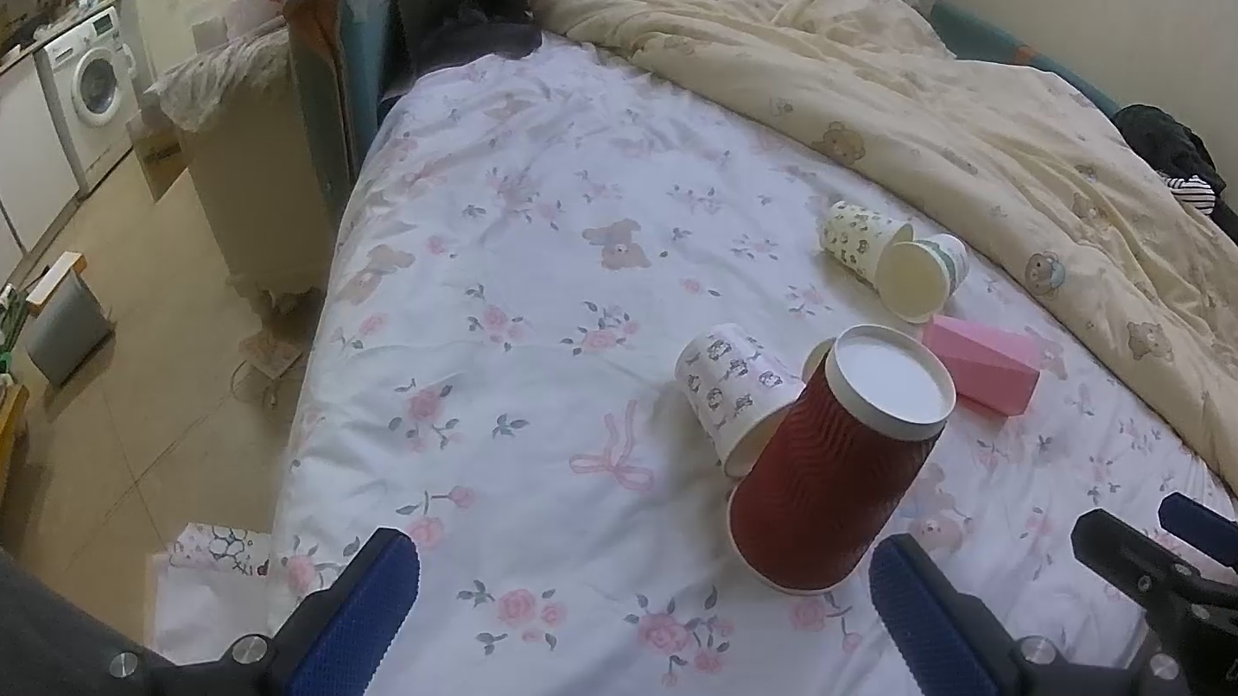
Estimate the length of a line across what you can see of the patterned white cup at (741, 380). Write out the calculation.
Real size: about 5.5 cm
Endpoints: (702, 426), (767, 351)
Size in the image = sqrt((767 - 702)^2 + (426 - 351)^2) = 99 px
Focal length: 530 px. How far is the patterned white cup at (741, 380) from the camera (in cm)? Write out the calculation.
Depth = focal length * real size / size in the image = 530 * 5.5 / 99 = 29.4 cm
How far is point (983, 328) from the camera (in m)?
0.36
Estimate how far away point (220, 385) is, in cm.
81.2
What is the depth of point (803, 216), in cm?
51.6
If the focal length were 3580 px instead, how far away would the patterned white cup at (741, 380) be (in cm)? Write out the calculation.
Depth = focal length * real size / size in the image = 3580 * 5.5 / 99 = 198.9 cm
